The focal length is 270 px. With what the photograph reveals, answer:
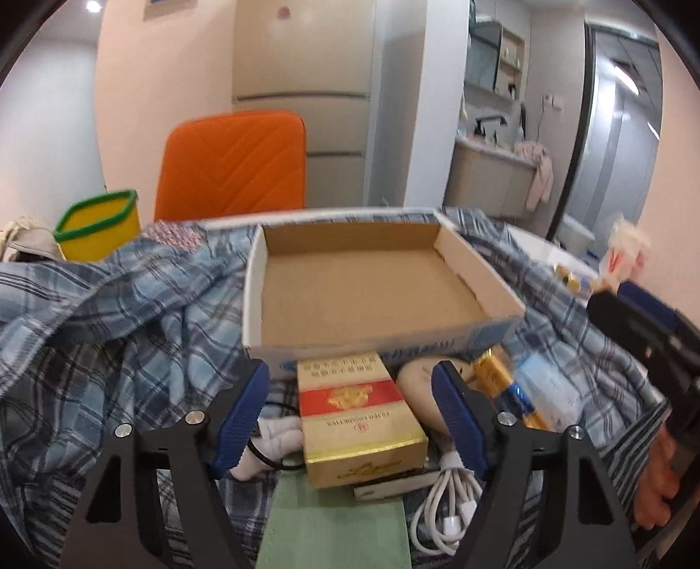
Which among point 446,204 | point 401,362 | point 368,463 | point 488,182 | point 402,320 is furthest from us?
point 446,204

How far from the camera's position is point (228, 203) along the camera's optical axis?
47.9 centimetres

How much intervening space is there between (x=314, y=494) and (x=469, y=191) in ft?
4.994

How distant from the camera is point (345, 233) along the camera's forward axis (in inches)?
12.86

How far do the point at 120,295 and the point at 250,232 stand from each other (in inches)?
8.56

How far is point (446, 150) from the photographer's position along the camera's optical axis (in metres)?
1.148

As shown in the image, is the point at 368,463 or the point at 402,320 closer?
the point at 368,463

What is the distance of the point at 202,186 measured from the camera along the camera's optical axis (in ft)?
1.526

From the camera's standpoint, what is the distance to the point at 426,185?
4.078 ft

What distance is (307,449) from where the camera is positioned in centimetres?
10.2

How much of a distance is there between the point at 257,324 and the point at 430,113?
1.224 metres

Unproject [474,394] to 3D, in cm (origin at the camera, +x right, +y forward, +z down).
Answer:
(4.3, 8.1, 3.8)

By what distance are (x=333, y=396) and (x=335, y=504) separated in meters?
0.062

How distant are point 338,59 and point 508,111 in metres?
1.503

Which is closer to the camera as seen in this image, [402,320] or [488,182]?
[402,320]

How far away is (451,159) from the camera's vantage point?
3.876 feet

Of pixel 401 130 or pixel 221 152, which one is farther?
pixel 401 130

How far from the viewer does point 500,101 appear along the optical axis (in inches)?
54.98

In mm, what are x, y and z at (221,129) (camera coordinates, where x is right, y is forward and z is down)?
(-248, 421, -304)

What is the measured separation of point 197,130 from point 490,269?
574 mm

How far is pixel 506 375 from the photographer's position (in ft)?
0.462

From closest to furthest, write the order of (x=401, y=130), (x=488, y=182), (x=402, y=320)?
1. (x=402, y=320)
2. (x=401, y=130)
3. (x=488, y=182)

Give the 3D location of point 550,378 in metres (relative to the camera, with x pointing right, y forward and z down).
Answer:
(0.168, 0.170, 0.077)
